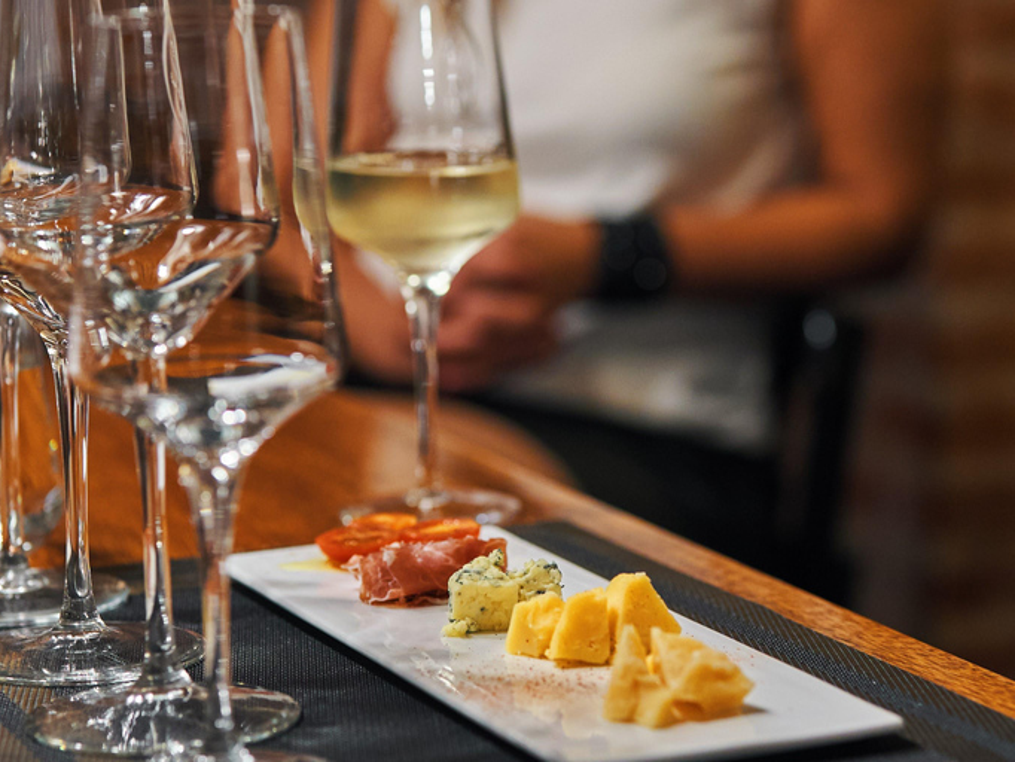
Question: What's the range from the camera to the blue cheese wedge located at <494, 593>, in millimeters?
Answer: That's 629 mm.

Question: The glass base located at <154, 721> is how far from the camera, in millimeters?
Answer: Somewhere near 567 mm.

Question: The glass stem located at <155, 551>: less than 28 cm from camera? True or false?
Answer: false

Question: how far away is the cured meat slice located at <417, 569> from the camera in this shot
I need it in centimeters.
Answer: About 66 cm from the camera.

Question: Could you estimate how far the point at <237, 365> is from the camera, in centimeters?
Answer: 55 cm, roughly.

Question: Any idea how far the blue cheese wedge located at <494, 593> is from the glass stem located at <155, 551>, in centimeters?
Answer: 11 cm

